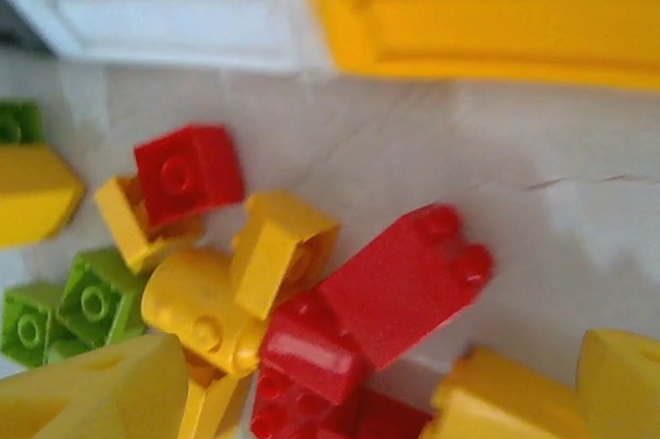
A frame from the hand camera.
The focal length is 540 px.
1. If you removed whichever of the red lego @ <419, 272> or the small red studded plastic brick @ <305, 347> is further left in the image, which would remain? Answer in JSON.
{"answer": "the red lego"}
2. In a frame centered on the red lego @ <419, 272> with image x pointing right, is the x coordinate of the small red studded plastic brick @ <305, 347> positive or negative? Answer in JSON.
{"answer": "negative"}
